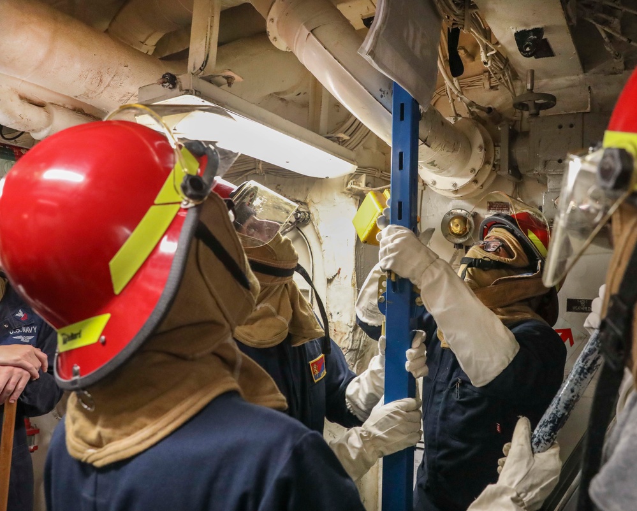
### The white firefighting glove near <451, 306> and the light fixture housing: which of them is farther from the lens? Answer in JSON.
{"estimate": "light fixture housing"}

